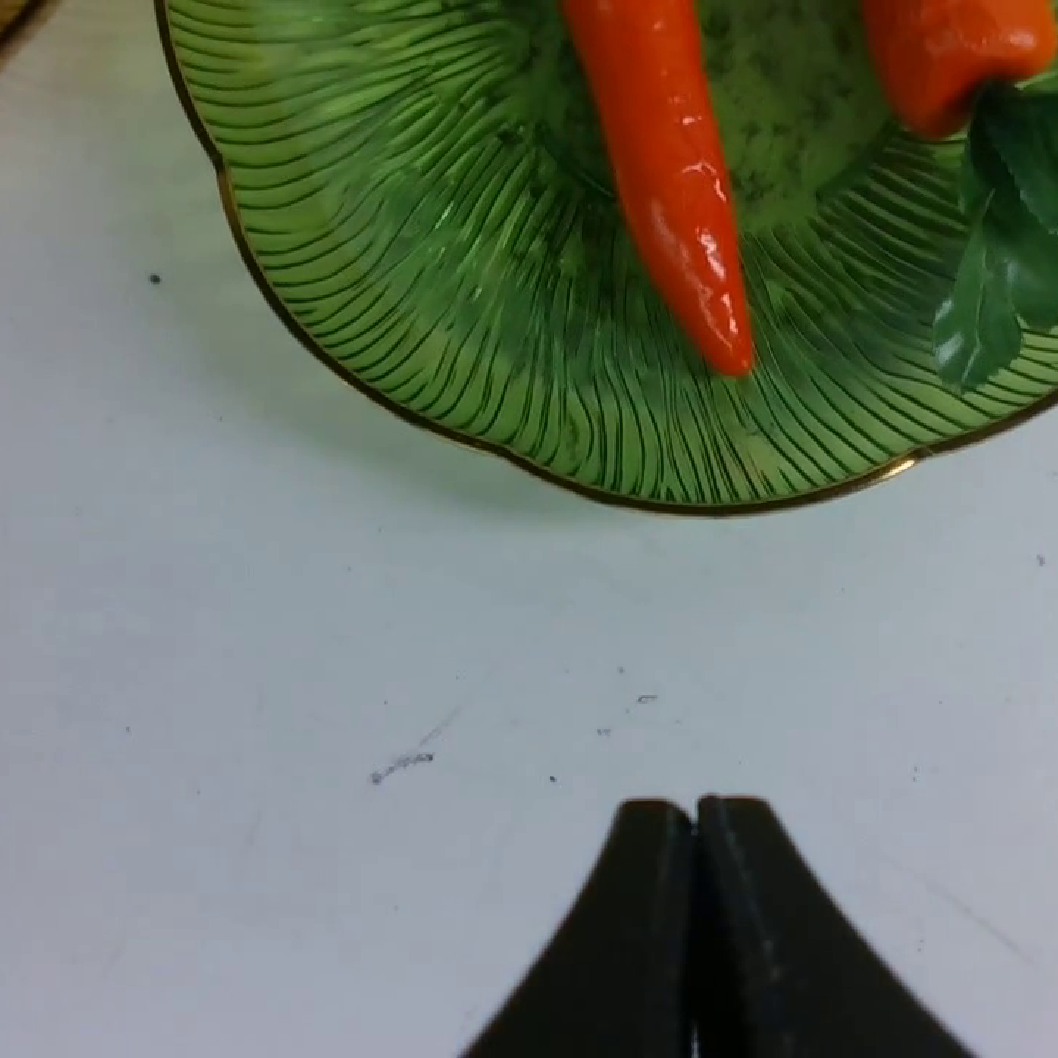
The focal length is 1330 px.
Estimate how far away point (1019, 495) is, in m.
0.328
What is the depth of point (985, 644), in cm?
32.6
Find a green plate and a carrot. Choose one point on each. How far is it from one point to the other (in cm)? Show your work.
Green plate: at (388, 112), depth ≈ 33.7 cm
Carrot: at (656, 144), depth ≈ 30.8 cm
Difference across the image ≈ 6.9 cm
Depth difference = 33.7 - 30.8 = 2.9 cm
Straight-line distance = sqrt(difference across the image^2 + depth difference^2) = sqrt(6.9^2 + 2.9^2) = 7.5 cm
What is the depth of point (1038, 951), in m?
0.322
